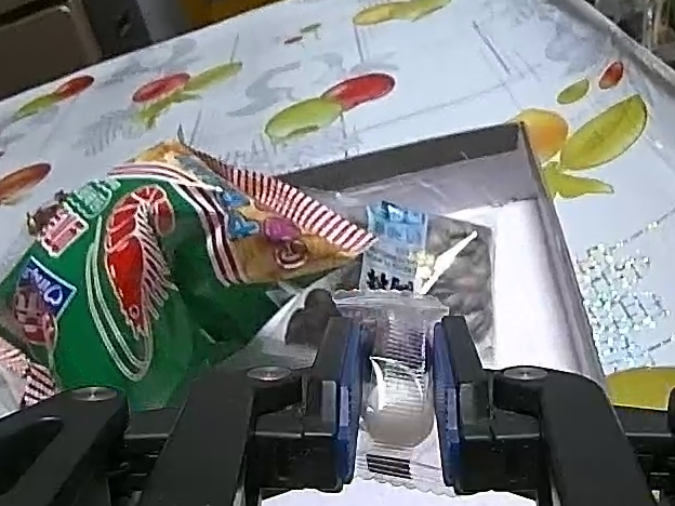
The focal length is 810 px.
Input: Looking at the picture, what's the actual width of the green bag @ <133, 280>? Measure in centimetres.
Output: 7.8 centimetres
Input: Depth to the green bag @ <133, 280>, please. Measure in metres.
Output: 0.234 metres
